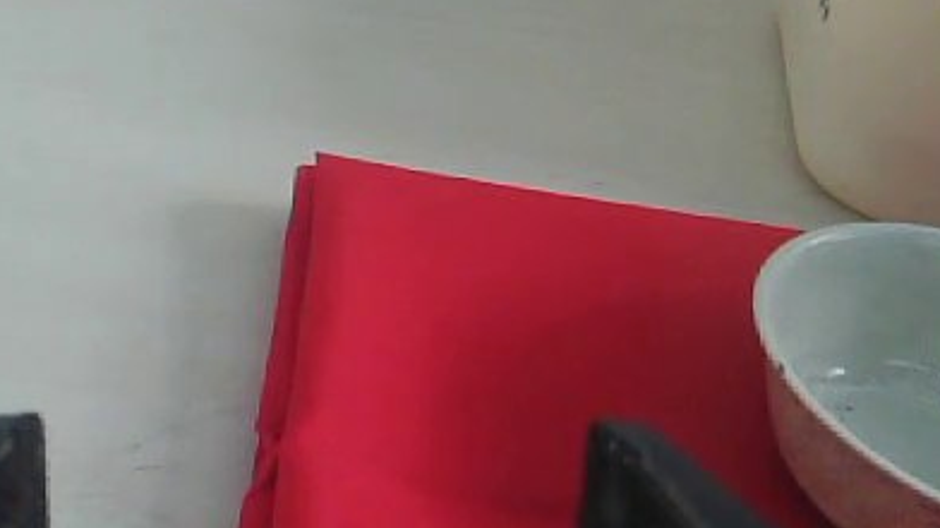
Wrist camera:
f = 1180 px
[request] On which side, left or right, of the fingers is the red cloth near (466, 322)?
[reply] Right.
[request] Tell me whether the bowl near (924, 346) is left or right of the end effector.
[reply] Right.
[request] In gripper-forward terms, how far away is the red cloth near (466, 322) from the tips?
[reply] Approx. 23.7 centimeters.
[request] Determine the axial distance between the fingertips and the bowl near (924, 346).
[reply] Approx. 22.5 centimeters.
